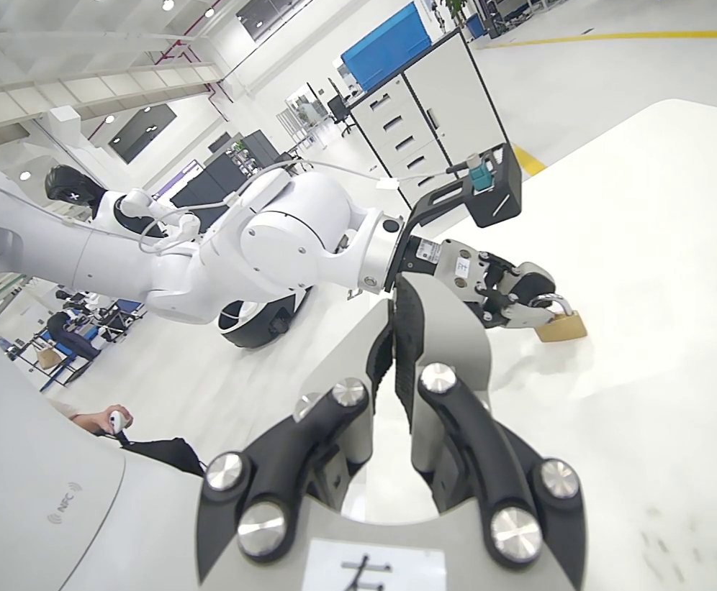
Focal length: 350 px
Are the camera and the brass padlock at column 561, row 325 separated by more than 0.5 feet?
Yes
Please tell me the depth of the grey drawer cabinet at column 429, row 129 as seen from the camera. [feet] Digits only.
6.4
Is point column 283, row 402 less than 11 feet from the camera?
Yes
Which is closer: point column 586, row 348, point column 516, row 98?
point column 586, row 348
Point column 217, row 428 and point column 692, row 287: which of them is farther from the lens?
point column 217, row 428
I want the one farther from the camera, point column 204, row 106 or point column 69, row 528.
point column 204, row 106
